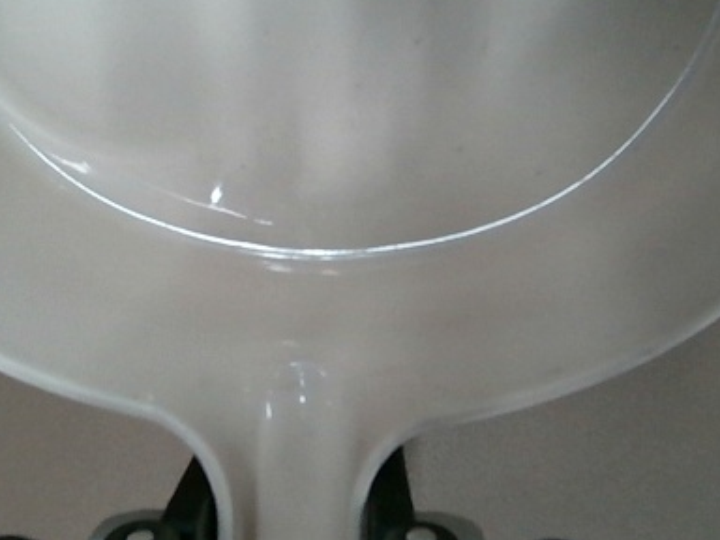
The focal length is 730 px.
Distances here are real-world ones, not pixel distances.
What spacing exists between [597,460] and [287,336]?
0.107 metres

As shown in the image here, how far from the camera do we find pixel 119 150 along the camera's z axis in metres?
0.182

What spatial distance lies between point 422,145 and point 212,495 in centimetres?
9.6

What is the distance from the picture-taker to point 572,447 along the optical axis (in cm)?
21.4

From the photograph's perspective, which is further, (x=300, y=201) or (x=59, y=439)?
(x=59, y=439)

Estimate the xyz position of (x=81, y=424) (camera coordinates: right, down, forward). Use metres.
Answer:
(-0.083, 0.046, 0.218)

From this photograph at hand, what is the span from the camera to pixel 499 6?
17.0cm

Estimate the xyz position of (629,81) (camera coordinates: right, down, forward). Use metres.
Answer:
(0.065, -0.046, 0.174)

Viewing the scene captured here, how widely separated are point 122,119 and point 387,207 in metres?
0.070

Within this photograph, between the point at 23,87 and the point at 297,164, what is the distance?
70 millimetres

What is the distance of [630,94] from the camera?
0.175m

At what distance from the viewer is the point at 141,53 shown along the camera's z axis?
0.571 ft

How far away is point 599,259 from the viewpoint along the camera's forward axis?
0.162m

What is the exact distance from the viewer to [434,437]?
21.5 cm

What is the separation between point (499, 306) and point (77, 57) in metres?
0.118

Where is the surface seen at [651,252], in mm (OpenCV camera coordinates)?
(62, -4, 155)

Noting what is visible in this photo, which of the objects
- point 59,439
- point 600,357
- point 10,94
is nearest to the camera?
point 600,357

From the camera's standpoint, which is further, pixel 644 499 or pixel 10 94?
pixel 644 499

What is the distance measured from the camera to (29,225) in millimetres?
165

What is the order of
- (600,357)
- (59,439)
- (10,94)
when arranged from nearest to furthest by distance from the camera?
(600,357), (10,94), (59,439)

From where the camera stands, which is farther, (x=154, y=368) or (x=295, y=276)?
(x=295, y=276)

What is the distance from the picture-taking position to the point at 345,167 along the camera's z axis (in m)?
0.184

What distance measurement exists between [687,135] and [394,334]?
8.1cm
